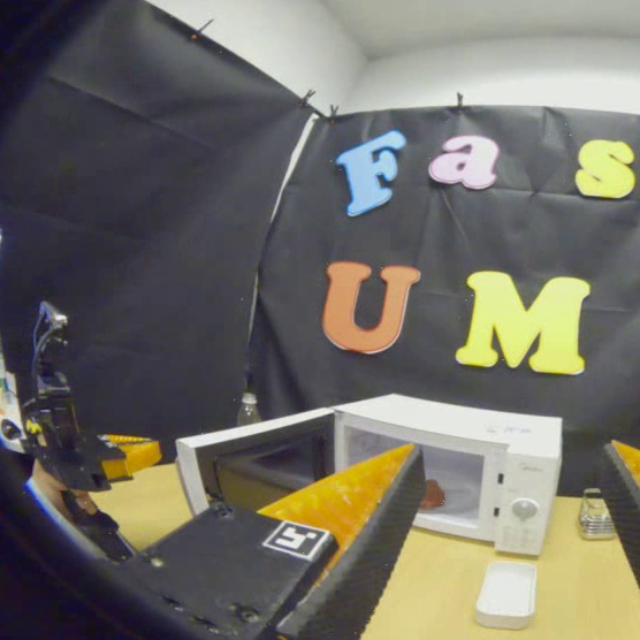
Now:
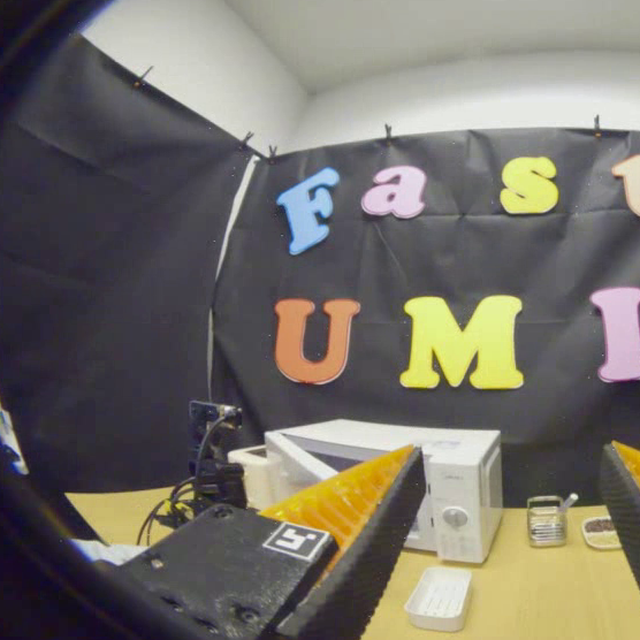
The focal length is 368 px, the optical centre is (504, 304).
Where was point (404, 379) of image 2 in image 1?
[460, 355]
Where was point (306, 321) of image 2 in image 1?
[360, 286]
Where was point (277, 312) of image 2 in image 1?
[330, 274]
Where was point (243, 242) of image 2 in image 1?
[297, 199]
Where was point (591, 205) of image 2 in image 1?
out of view
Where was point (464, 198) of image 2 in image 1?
[537, 175]
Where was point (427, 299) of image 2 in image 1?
[492, 274]
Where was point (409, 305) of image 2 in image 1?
[472, 279]
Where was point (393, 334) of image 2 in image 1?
[452, 307]
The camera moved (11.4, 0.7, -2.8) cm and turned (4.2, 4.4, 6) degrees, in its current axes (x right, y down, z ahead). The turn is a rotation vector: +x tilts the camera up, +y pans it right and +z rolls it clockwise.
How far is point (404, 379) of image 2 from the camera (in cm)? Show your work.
Same point in image 1: (460, 355)
Lens distortion: too large to triangulate
Depth by eye: about 102.5 cm
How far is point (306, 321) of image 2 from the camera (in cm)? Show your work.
Same point in image 1: (360, 286)
Lens distortion: too large to triangulate
Depth by eye: about 102.3 cm
